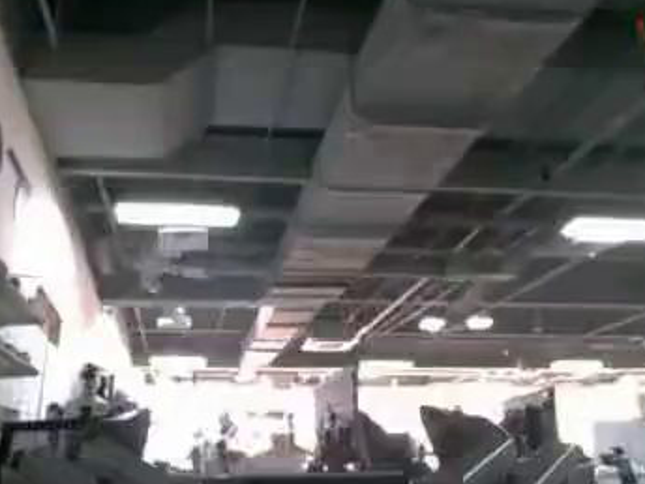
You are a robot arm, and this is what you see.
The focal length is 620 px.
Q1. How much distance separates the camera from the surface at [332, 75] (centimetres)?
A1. 244.6 centimetres

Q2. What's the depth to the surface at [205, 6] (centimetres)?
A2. 238.8 centimetres

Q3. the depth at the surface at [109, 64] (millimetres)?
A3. 2293 millimetres

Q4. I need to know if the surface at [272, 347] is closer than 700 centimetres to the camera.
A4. yep

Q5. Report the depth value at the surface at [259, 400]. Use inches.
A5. 147.3 inches

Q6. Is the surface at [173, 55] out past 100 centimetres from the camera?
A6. yep

